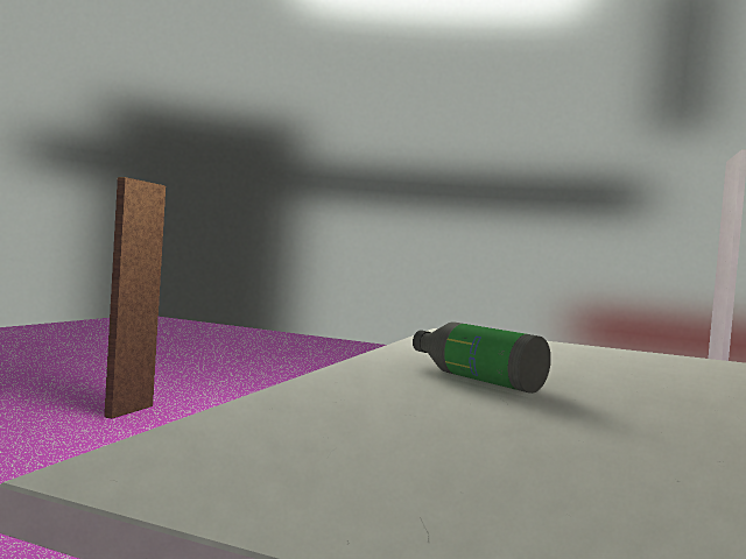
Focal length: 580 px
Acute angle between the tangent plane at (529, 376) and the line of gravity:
0°
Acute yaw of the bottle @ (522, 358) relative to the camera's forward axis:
43°
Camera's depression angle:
2°
